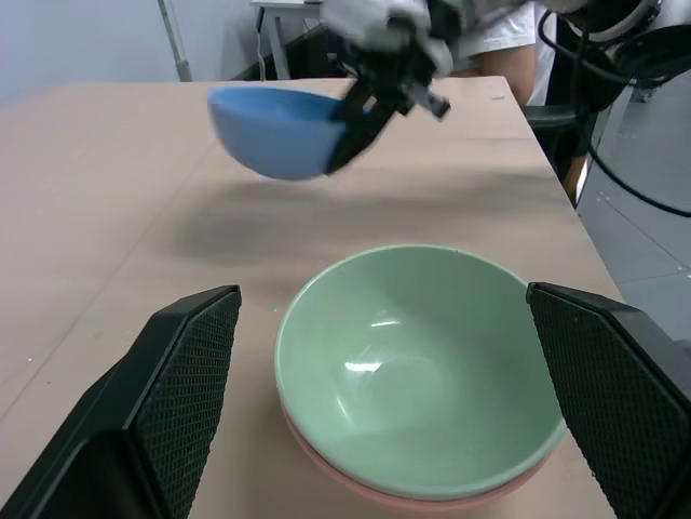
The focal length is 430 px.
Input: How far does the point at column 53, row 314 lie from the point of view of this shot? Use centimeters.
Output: 33.0
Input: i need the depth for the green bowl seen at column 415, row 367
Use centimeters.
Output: 25.4
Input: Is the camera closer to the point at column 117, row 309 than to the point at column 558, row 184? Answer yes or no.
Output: yes
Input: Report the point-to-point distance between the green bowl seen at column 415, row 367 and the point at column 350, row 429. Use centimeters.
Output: 5.8
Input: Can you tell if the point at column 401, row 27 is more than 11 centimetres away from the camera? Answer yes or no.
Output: yes
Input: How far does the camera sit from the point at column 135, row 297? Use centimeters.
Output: 33.8
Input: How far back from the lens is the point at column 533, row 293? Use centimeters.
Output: 10.0
